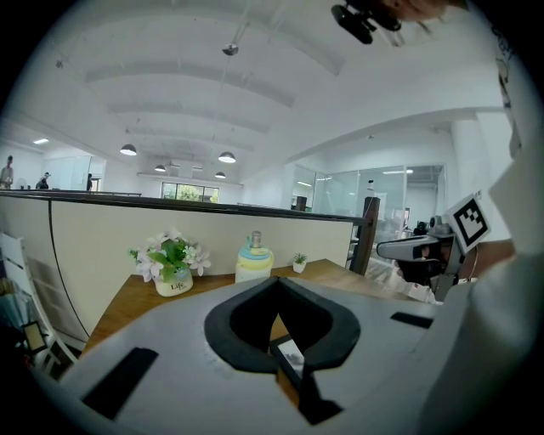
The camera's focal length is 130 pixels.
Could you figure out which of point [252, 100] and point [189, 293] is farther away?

point [252, 100]

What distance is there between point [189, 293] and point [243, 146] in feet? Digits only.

15.7

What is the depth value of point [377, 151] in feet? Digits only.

8.4

